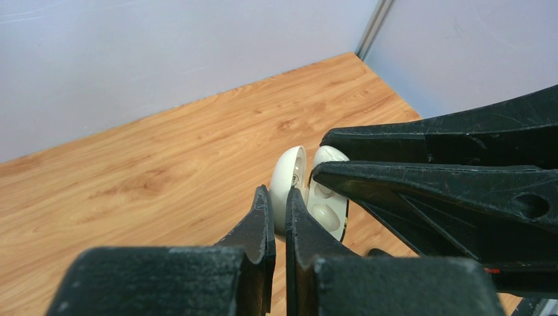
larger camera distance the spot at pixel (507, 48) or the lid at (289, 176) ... the spot at pixel (507, 48)
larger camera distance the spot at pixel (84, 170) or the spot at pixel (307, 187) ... the spot at pixel (84, 170)
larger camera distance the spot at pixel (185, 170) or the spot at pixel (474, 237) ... the spot at pixel (185, 170)
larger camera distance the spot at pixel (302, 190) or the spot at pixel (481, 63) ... the spot at pixel (481, 63)
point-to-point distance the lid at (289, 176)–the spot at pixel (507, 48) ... 0.706 metres
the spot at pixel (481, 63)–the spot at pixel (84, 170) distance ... 0.860 metres
